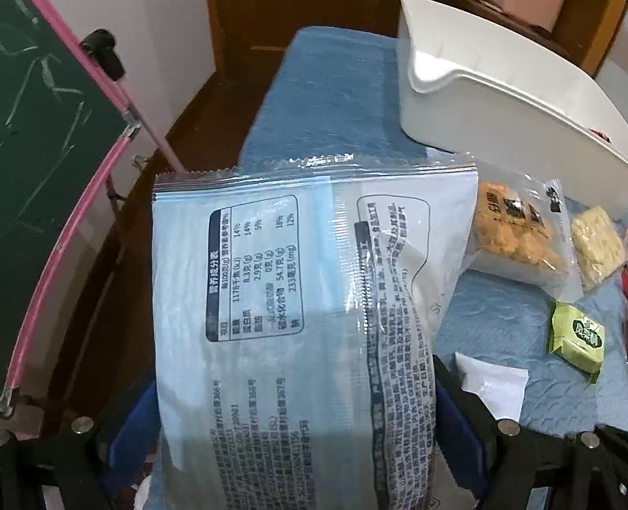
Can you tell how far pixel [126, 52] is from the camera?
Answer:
Looks like 0.703m.
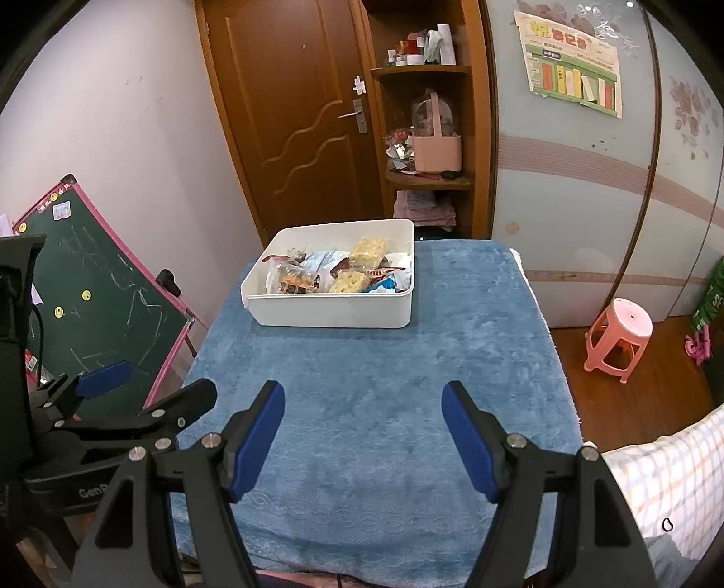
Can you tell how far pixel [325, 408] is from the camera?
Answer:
Looks like 0.374m.
